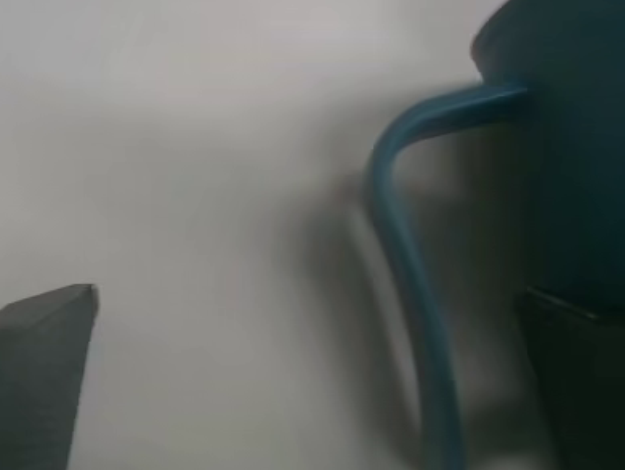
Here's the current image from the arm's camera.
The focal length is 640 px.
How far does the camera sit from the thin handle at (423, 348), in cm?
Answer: About 9.2 cm.
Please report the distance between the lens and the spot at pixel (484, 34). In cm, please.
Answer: About 10.6 cm.
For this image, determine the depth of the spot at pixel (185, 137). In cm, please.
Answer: About 11.2 cm.
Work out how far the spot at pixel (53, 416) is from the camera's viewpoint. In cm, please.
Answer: About 7.7 cm.
